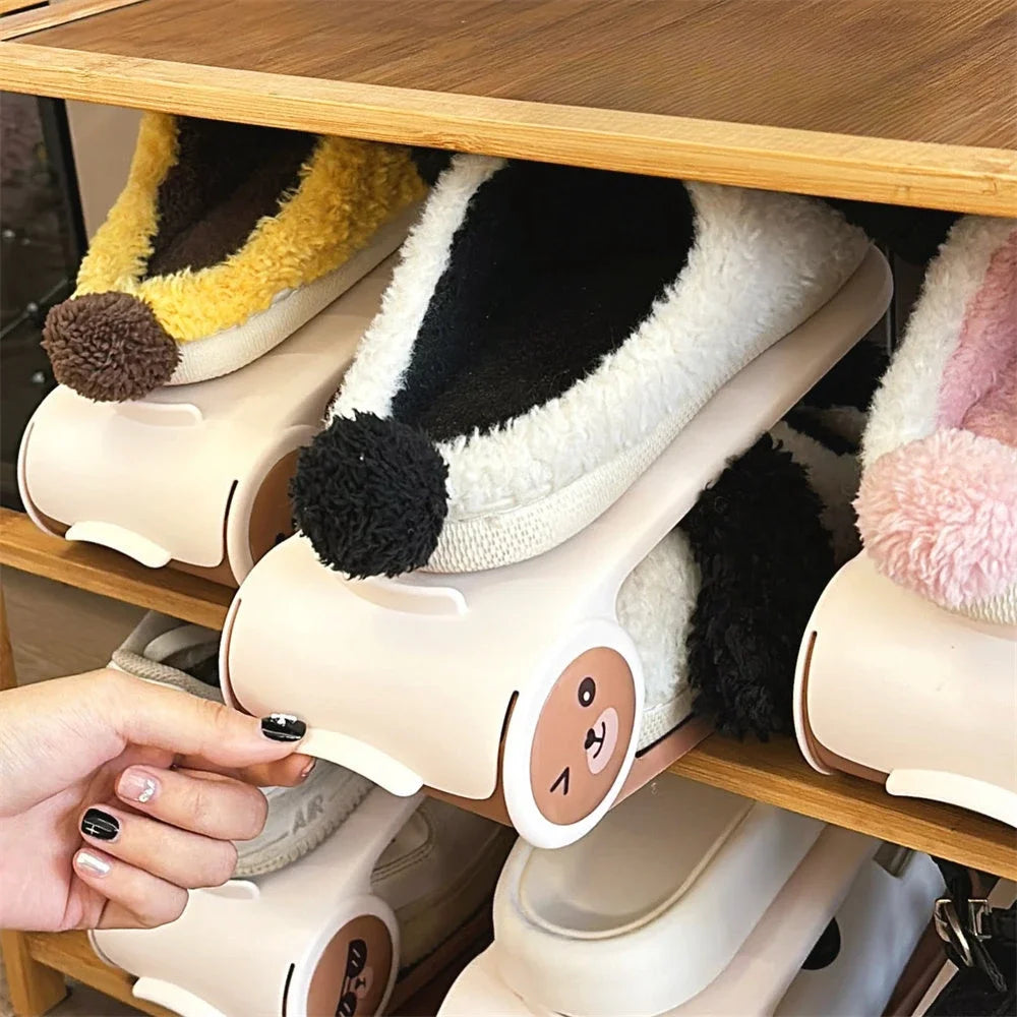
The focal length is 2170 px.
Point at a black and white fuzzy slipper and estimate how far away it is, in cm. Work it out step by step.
Location: (548, 355)
Opposite edges: (300, 526), (796, 196)
Span in pixels = sqrt((796 - 300)**2 + (526 - 196)**2) = 596 px
Physical span ~ 20.1 cm
Depth = focal length * physical span / span in pixels = 2170 * 20.1 / 596 = 73.2 cm
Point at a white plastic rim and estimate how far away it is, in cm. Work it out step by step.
Location: (528, 730)
Opposite edges: (528, 840), (601, 618)
Span in pixels = sqrt((601 - 528)**2 + (840 - 618)**2) = 234 px
Physical span ~ 7.5 cm
Depth = focal length * physical span / span in pixels = 2170 * 7.5 / 234 = 69.6 cm
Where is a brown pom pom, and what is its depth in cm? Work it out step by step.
Location: (109, 347)
Opposite edges: (44, 327), (175, 367)
Span in pixels = sqrt((175 - 44)**2 + (367 - 327)**2) = 137 px
Physical span ~ 5.0 cm
Depth = focal length * physical span / span in pixels = 2170 * 5.0 / 137 = 79.2 cm
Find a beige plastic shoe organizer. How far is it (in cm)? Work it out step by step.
Location: (510, 633)
Opposite edges: (321, 755), (886, 302)
Span in pixels = sqrt((886 - 321)**2 + (755 - 302)**2) = 724 px
Physical span ~ 24.0 cm
Depth = focal length * physical span / span in pixels = 2170 * 24.0 / 724 = 71.9 cm
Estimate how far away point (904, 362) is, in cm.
70.4
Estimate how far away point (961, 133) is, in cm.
62.5
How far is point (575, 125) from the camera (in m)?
0.65
